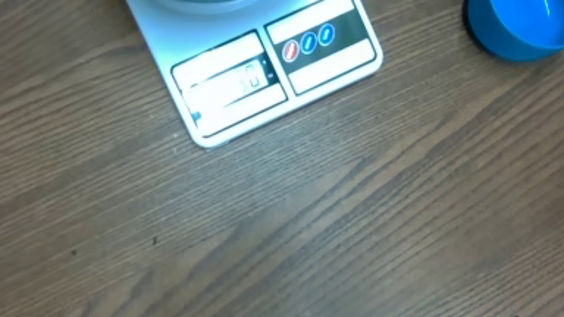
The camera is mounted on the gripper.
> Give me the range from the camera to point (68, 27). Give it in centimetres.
approximately 36 cm
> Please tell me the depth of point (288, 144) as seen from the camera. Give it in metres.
approximately 0.36 m
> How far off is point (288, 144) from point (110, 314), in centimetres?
approximately 18 cm
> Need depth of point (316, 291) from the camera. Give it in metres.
approximately 0.34 m
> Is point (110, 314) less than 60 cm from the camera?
yes
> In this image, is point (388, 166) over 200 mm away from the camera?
yes
